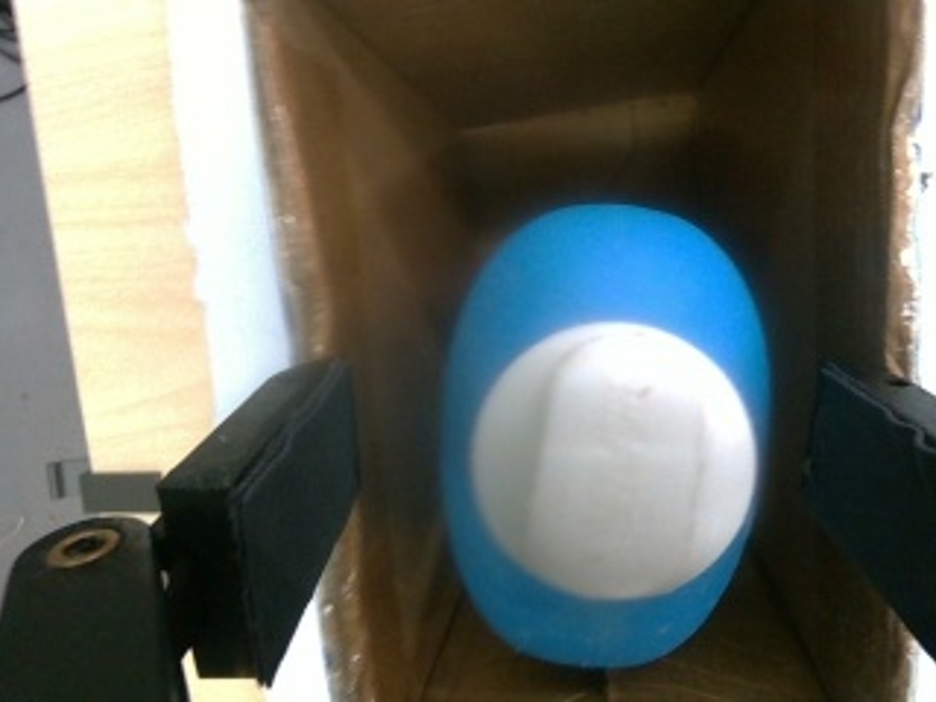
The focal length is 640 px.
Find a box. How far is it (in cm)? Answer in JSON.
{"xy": [489, 95], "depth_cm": 20.2}
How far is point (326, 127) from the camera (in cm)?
11.5
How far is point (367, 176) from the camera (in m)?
0.13
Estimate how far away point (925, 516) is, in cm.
7.0
